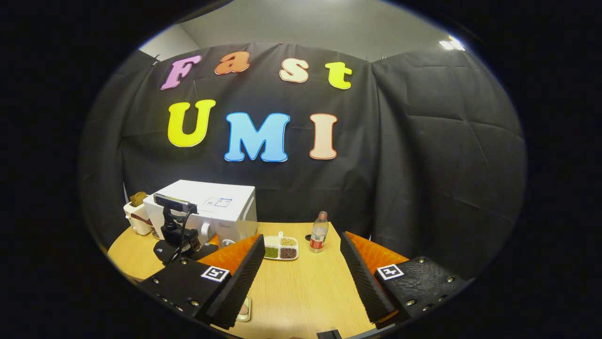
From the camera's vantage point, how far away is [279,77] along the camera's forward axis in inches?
27.72

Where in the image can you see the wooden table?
(305, 292)

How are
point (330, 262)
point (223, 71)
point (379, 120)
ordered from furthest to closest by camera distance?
point (379, 120)
point (223, 71)
point (330, 262)

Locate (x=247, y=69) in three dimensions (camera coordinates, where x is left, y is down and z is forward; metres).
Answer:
(0.318, -0.679, 0.636)

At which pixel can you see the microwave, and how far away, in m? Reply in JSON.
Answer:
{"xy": [221, 206], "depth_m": 0.396}

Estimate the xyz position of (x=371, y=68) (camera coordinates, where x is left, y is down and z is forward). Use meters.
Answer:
(-0.532, -0.908, 0.786)

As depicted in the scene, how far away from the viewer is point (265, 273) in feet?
1.234

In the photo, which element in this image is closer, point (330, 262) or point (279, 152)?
point (330, 262)

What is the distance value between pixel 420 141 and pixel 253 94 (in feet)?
2.970

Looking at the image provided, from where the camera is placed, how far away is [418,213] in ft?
1.819

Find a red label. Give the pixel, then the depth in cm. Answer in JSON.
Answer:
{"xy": [317, 245], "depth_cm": 49.6}

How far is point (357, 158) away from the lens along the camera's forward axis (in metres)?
0.874

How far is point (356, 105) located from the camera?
2.760ft

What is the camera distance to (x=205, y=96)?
603mm

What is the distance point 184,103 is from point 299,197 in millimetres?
939

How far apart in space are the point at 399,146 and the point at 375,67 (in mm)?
744

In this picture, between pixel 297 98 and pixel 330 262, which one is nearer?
pixel 330 262

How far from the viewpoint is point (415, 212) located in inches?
22.51

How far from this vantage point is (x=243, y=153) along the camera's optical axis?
0.737m

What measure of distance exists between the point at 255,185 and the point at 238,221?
42.4cm
